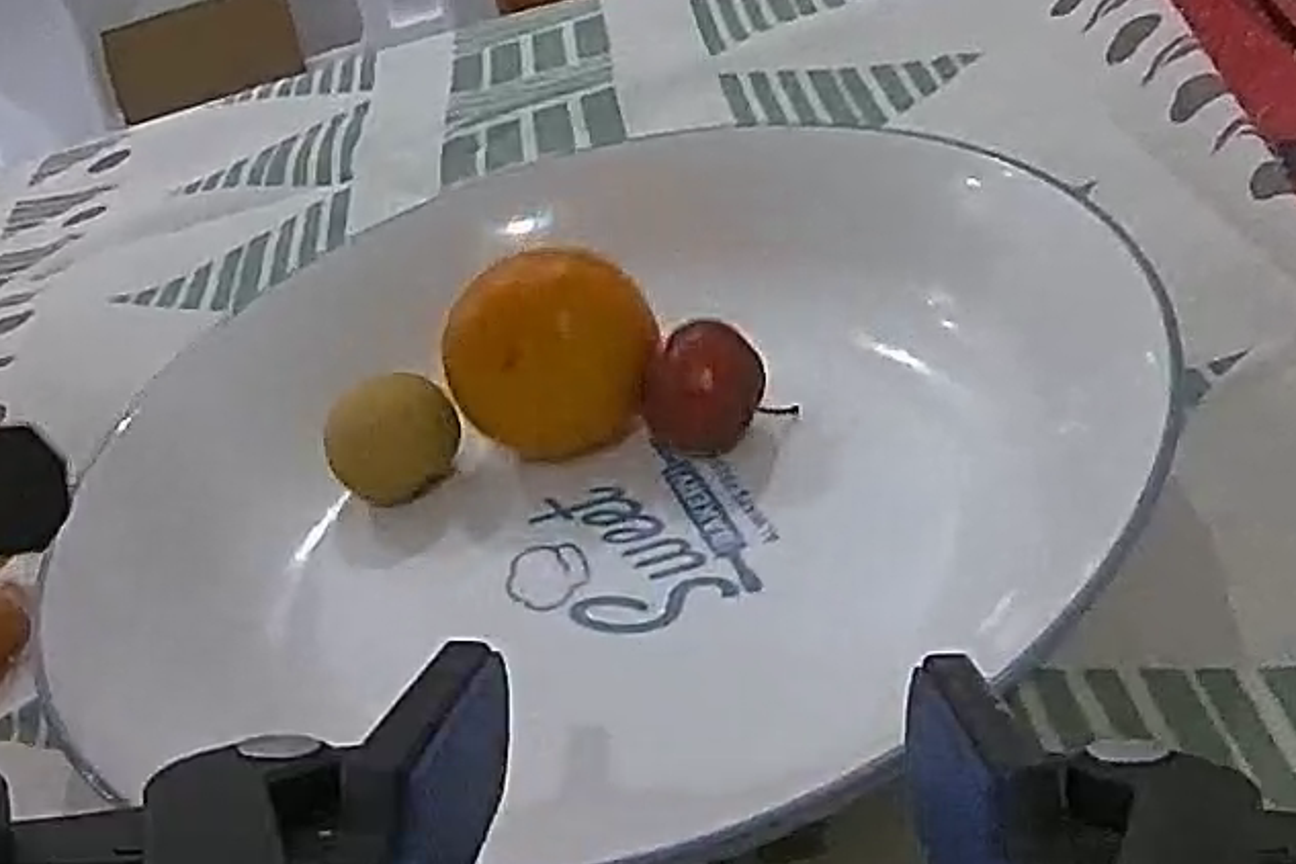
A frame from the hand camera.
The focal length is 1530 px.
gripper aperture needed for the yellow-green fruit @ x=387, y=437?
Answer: ~1.1 in.
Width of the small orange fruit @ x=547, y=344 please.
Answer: ~1.7 in.
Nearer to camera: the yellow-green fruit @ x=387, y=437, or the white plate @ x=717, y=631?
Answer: The white plate.
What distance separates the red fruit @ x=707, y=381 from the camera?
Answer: ~11.4 in.
